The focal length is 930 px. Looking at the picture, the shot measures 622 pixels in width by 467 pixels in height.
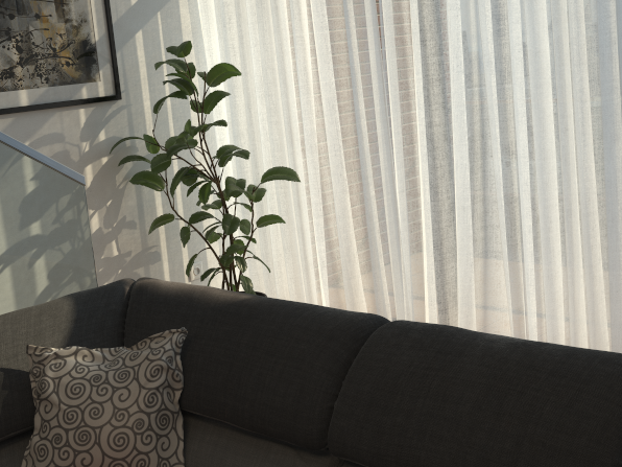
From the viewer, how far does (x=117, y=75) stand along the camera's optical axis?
423 cm

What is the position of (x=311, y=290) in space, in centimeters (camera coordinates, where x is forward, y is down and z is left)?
(435, 27, 0)

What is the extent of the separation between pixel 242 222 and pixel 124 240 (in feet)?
1.81

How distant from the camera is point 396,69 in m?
3.75

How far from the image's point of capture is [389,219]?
389 centimetres

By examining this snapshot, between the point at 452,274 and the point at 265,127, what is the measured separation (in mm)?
1160

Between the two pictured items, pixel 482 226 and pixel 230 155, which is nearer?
pixel 482 226

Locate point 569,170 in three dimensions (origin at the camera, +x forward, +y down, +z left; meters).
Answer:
(3.28, -0.22, -0.93)

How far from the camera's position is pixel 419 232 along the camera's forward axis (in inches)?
153

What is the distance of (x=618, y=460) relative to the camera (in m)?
1.57

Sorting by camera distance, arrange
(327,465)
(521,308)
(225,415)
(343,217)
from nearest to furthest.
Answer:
(327,465), (225,415), (521,308), (343,217)

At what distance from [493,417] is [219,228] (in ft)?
10.3

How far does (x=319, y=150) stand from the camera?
4.16 meters

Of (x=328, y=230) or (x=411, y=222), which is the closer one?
(x=411, y=222)

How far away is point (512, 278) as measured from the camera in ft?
11.6

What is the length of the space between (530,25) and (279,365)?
1.77m

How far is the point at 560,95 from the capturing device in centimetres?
322

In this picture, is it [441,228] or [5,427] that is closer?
[5,427]

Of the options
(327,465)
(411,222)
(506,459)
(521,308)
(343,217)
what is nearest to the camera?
(506,459)

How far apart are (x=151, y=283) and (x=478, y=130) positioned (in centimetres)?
155

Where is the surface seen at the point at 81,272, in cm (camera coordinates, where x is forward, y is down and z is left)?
(287, 12, 70)

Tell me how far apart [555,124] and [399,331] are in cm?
166

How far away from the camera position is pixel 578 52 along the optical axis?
3157 mm
